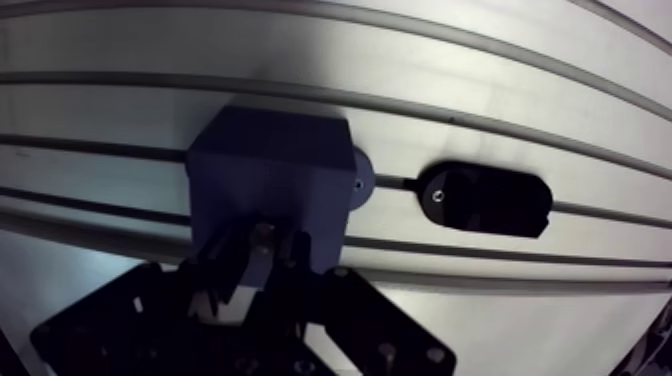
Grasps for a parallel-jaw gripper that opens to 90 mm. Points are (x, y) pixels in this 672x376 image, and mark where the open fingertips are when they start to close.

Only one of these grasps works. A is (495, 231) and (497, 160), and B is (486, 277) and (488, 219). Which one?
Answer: A

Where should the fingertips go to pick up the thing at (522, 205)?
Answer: [[481, 243], [489, 138]]

